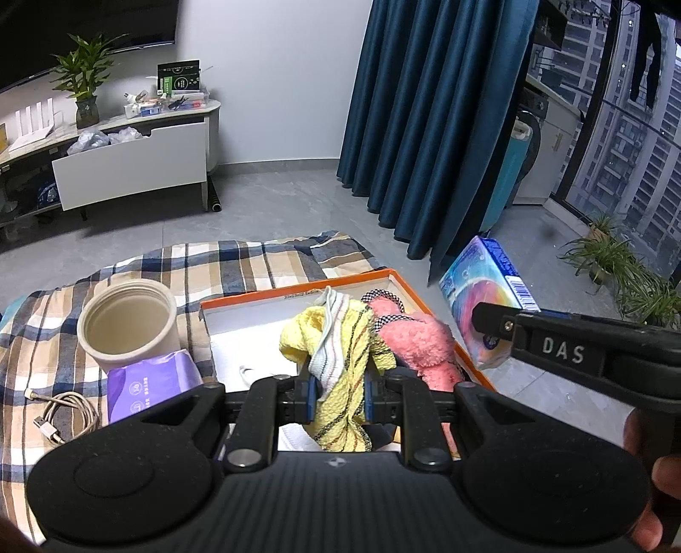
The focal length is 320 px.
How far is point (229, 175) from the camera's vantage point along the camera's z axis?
156.8 centimetres

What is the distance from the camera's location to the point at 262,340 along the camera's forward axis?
0.34 m

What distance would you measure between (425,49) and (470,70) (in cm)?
32.2

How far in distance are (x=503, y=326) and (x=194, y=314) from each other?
326 millimetres

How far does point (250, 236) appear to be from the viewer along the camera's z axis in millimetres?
1193

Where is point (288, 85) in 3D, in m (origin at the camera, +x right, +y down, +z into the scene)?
(-0.255, -1.037, 1.353)

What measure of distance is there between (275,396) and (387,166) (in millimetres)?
1366

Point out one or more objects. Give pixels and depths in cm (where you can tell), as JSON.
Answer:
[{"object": "plaid cloth", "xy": [256, 263], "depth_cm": 43.3}, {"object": "orange-rimmed white box", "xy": [297, 293], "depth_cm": 35.6}, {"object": "beige cup", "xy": [127, 323], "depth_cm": 24.2}, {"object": "coiled cable", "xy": [64, 417]}, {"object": "TV cabinet", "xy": [127, 162], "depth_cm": 87.6}, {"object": "pink fluffy slipper", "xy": [416, 339], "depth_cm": 24.5}]

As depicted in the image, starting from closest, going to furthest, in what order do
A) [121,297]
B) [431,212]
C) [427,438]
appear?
1. [427,438]
2. [121,297]
3. [431,212]

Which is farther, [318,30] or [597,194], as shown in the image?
[597,194]

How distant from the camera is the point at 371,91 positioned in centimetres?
130.2

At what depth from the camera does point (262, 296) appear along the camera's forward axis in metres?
0.34

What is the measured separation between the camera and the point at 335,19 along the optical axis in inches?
45.45

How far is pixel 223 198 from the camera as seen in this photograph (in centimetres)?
138.6

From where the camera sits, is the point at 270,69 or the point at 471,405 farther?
the point at 270,69

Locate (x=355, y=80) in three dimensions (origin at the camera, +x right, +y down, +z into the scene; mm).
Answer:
(90, -1145, 1463)

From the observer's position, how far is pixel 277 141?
157.4 centimetres

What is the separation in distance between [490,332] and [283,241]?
1.222 ft
